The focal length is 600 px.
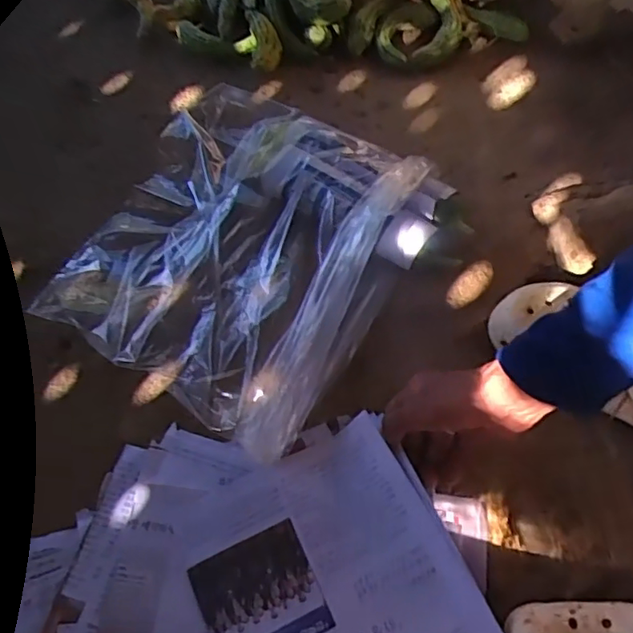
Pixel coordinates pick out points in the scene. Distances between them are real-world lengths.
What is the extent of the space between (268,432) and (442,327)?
19.8cm

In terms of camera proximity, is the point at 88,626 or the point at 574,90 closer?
the point at 88,626

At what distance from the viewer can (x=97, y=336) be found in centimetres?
59.2

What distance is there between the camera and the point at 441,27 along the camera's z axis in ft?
2.486

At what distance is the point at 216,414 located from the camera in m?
0.543

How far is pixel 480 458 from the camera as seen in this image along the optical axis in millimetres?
524

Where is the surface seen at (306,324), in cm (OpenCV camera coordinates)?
(-0.9, 0.7, 55.1)

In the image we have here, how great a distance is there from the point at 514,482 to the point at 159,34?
2.325 ft

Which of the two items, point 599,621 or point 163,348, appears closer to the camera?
point 599,621

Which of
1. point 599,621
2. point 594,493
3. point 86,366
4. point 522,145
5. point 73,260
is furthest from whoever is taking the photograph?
point 522,145

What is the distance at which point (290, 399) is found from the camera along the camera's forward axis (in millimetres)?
545

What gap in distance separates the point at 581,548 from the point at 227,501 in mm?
300

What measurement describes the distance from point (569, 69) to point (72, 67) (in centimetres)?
64.2

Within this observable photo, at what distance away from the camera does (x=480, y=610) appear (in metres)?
0.446

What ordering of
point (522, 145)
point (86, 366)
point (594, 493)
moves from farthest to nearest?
point (522, 145) → point (86, 366) → point (594, 493)

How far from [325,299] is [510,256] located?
0.221 m

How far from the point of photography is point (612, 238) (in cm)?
60.2

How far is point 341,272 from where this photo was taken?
55.2 centimetres

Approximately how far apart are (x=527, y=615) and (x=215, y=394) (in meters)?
0.311

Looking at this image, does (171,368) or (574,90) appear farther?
(574,90)

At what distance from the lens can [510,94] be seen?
750 mm

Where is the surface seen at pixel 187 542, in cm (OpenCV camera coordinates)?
(-10.8, 18.9, 49.8)

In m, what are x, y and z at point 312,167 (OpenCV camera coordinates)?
(-0.005, -0.159, 0.632)
